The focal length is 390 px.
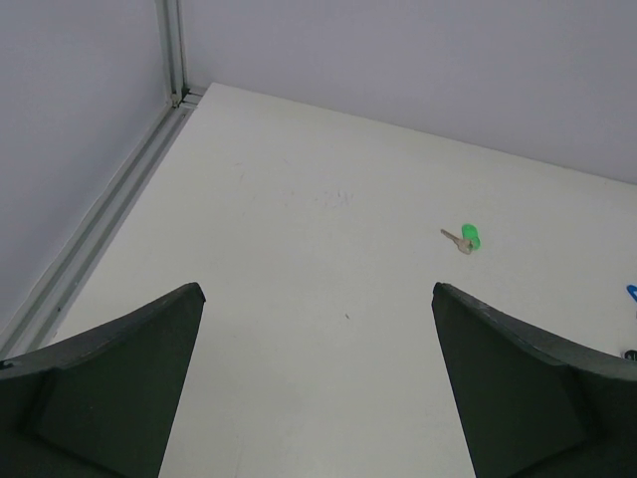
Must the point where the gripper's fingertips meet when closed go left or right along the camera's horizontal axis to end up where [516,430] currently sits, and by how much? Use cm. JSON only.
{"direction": "right", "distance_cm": 4.5}

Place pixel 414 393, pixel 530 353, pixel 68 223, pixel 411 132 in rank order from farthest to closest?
pixel 411 132 → pixel 68 223 → pixel 414 393 → pixel 530 353

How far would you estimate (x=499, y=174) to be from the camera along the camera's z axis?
691 millimetres

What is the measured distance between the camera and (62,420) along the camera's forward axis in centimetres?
6.9

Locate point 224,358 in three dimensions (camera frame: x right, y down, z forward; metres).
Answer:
(-0.099, 0.116, 0.402)

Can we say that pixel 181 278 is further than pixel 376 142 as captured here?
No

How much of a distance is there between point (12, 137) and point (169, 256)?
0.620 ft

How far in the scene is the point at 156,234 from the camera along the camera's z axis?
483 mm

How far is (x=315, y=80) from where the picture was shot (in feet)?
2.226

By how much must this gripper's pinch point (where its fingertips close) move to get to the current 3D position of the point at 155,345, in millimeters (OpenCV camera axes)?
(-44, 10, -43)

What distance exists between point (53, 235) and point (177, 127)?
27.6cm

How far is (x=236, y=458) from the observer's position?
1.138ft

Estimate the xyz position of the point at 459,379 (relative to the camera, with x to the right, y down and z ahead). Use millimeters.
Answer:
(43, 42, 122)

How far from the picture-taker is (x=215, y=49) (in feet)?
2.153

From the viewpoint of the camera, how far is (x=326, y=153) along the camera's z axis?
0.638m

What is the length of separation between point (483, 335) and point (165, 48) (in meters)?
0.692

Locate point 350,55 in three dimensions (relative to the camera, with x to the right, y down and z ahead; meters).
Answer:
(0.049, -0.311, 0.637)

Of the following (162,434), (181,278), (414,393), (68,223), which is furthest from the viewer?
(68,223)

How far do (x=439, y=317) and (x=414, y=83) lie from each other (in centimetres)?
60.9

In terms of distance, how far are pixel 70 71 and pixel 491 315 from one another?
0.500m

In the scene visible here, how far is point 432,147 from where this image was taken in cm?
70.4

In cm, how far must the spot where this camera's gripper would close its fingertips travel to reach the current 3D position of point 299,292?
32.1

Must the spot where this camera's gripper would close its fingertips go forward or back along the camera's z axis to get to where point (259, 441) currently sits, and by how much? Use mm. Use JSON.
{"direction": "forward", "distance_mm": 209}

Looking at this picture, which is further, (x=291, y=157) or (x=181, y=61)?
(x=181, y=61)

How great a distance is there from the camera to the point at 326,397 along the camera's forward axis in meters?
0.396

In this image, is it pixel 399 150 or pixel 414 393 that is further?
pixel 399 150

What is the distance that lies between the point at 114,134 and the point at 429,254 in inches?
18.54
